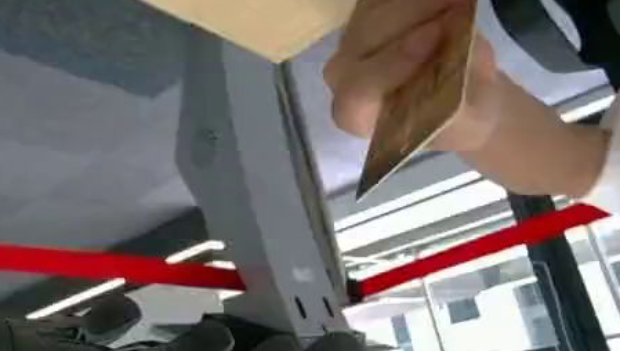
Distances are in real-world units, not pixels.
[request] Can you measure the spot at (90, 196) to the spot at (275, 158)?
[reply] Approximately 1.58 metres
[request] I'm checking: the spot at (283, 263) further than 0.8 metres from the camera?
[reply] Yes
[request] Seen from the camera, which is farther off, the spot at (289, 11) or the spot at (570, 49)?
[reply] The spot at (570, 49)
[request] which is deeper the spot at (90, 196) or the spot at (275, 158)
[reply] The spot at (90, 196)
